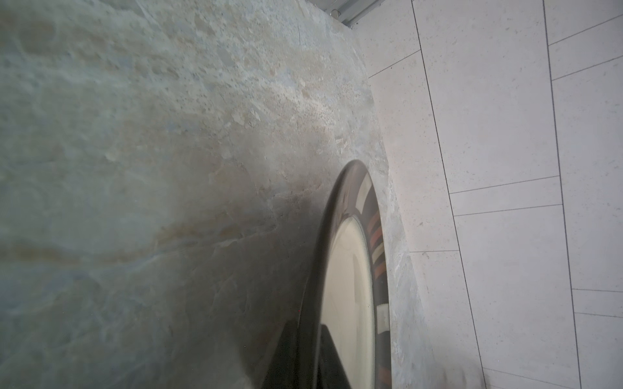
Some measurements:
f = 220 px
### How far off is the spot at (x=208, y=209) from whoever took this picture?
Approx. 111mm.

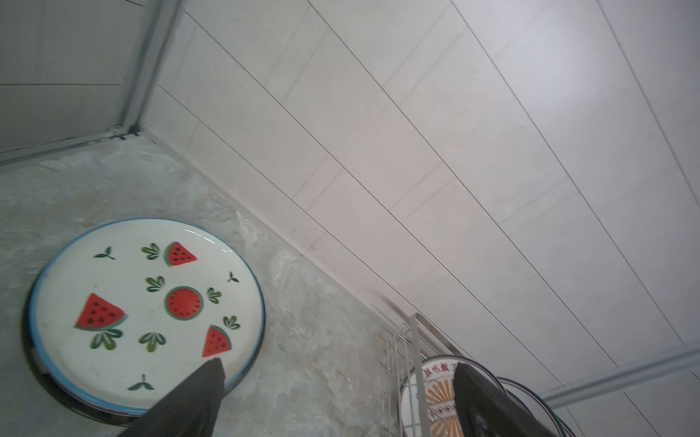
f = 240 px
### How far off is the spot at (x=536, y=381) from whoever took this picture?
Approx. 701mm.

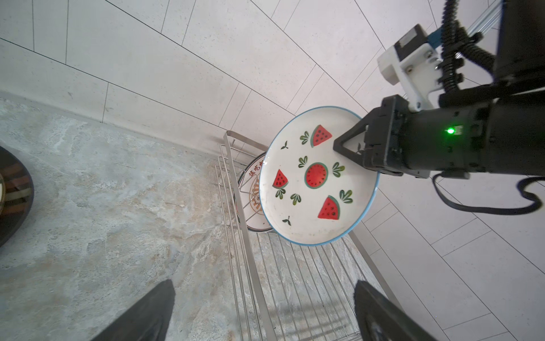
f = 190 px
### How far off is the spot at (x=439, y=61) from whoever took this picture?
Approx. 192mm.

